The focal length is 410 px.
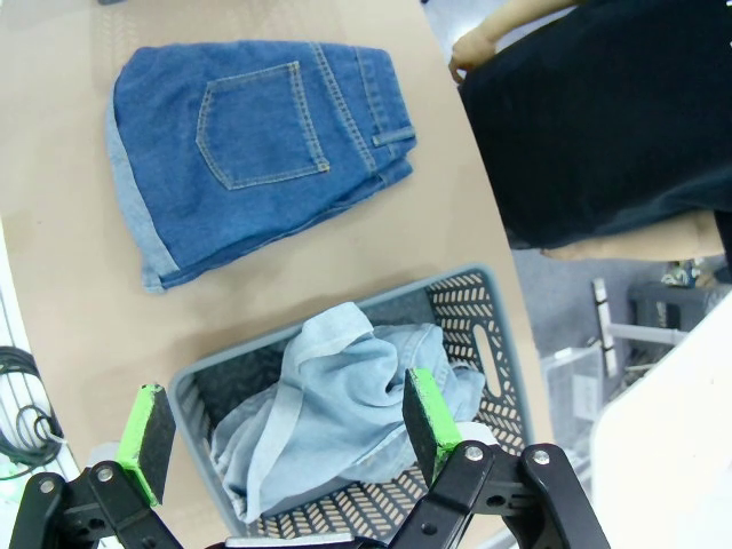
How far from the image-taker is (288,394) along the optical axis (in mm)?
310

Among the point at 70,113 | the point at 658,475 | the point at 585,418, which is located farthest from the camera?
the point at 585,418

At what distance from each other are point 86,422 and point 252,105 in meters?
0.398

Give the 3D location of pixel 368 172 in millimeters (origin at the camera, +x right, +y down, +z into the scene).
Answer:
(2, -120, 437)

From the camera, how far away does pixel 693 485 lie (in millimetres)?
742

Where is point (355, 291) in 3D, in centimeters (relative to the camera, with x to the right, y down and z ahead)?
(-1.3, 1.0, 46.6)

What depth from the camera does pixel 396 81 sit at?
0.452 m

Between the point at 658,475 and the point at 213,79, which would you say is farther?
the point at 658,475

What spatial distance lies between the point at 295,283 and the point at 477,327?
0.656ft

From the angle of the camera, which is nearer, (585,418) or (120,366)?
(120,366)

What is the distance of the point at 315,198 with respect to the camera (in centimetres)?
41.6

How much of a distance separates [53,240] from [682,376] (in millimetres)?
1103

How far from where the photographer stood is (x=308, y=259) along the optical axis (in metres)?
0.450

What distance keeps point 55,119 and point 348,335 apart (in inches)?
16.81

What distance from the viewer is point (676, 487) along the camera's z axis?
2.316 feet

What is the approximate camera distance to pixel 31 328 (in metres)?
0.350

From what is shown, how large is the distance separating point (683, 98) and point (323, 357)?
46.0cm

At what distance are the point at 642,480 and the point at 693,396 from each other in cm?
24.1

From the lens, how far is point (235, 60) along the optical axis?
371 mm

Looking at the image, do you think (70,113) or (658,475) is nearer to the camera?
(70,113)

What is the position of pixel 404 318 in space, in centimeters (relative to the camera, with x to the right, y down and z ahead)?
(4.3, 4.2, 47.5)

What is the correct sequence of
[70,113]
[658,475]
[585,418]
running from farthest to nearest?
1. [585,418]
2. [658,475]
3. [70,113]

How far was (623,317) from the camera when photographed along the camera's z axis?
165.4 cm
